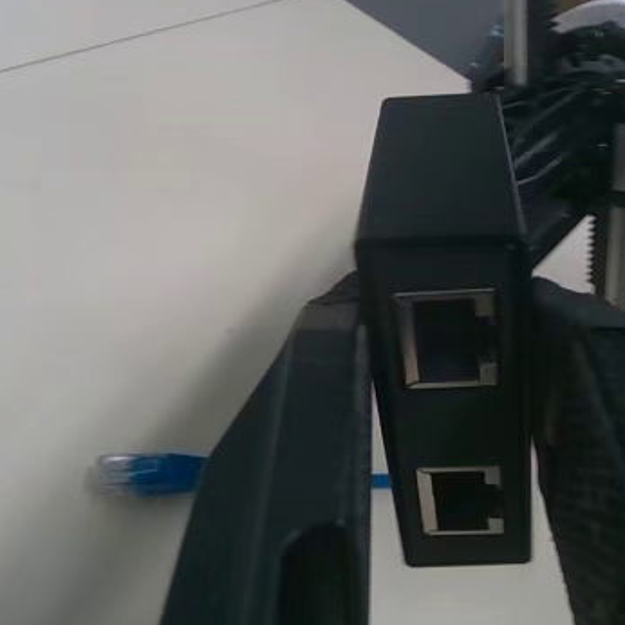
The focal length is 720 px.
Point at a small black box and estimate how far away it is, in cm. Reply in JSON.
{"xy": [443, 255], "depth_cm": 8.5}
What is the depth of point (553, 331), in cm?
8.1
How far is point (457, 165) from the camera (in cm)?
10.1
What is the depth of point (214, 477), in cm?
6.5
